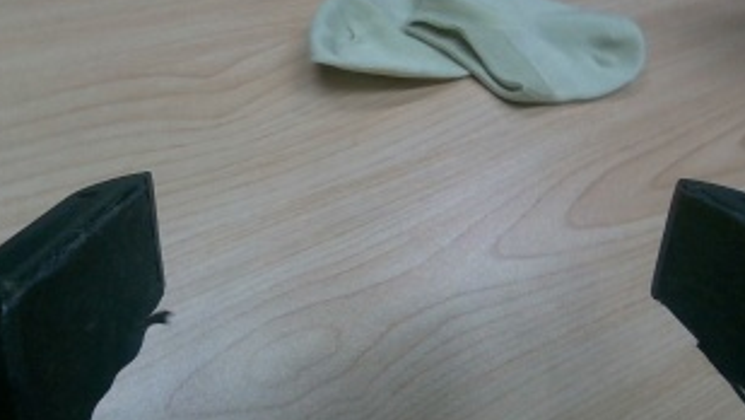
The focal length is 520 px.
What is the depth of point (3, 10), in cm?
23.1
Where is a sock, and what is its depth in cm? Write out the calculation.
Location: (548, 51)
Endpoints: (326, 5), (641, 65)
Span in the image = √((641 - 326)² + (65 - 5)²) = 321 px
True span ≈ 13.1 cm
Distance = focal length × true span / span in the image = 520 × 13.1 / 321 = 21.2 cm
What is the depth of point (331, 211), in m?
0.163
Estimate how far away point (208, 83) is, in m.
0.203
